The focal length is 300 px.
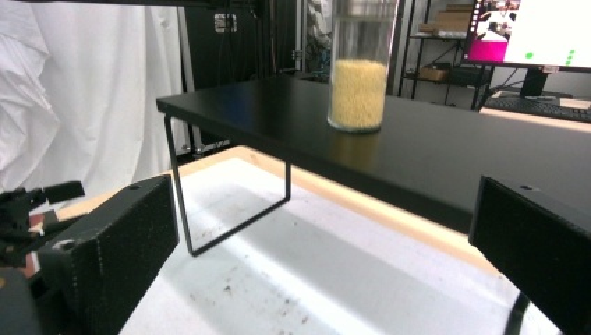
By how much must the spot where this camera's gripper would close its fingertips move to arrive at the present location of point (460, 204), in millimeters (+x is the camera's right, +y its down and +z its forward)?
(76, 13, 42)

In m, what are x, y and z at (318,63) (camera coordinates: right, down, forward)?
(0.188, -0.837, 2.458)

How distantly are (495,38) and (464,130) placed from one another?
4.470ft

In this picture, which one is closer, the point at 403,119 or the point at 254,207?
the point at 403,119

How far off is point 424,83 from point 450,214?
3304mm

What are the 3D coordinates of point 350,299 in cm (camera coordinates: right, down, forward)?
(6.6, 15.8, 35.9)

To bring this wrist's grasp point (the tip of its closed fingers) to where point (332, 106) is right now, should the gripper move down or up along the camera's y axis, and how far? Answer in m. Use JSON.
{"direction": "up", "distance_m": 0.056}

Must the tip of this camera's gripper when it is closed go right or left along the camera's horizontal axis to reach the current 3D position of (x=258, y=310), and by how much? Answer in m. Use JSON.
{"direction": "left", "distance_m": 0.051}

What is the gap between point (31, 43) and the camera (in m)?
1.288

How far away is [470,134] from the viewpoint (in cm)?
24.6

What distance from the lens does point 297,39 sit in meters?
2.443

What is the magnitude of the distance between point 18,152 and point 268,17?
1.236m

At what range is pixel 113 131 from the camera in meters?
1.580

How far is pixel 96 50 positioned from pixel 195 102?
4.956ft

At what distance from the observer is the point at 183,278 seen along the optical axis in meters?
0.386

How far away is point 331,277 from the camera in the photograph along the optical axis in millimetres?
390

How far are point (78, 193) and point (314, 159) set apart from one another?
36.7 centimetres

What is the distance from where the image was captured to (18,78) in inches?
49.33

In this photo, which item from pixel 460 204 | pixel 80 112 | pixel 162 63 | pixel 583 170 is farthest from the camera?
pixel 162 63

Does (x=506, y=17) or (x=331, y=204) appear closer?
(x=331, y=204)

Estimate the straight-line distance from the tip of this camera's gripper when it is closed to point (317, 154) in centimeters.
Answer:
9.7

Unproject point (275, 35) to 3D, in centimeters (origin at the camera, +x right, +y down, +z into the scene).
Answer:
(-8.9, -57.8, 133.3)

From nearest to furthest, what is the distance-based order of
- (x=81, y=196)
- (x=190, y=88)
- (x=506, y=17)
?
(x=81, y=196)
(x=506, y=17)
(x=190, y=88)

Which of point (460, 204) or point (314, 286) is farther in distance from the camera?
point (314, 286)

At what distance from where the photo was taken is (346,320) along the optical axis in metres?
0.334

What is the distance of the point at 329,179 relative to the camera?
20.3 cm

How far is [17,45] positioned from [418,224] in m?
1.658
